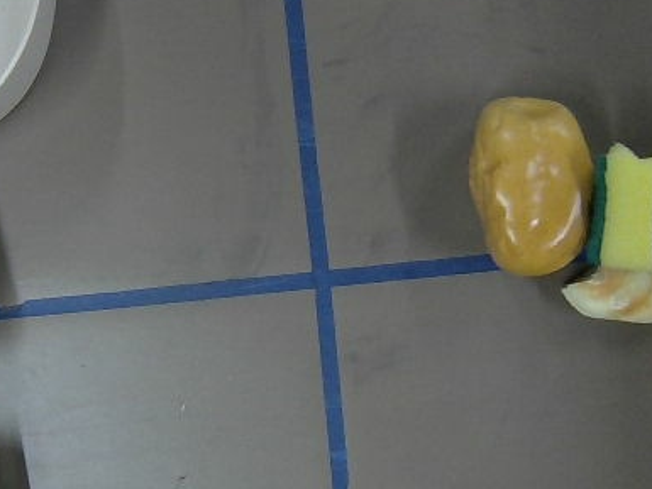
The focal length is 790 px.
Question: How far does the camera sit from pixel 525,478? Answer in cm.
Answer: Somewhere near 45.8 centimetres.

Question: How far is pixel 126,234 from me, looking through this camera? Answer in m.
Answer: It's 0.445 metres away.

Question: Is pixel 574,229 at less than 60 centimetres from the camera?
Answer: yes

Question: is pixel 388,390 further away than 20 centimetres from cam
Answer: yes

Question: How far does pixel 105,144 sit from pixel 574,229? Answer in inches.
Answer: About 10.1 inches, straight-line.

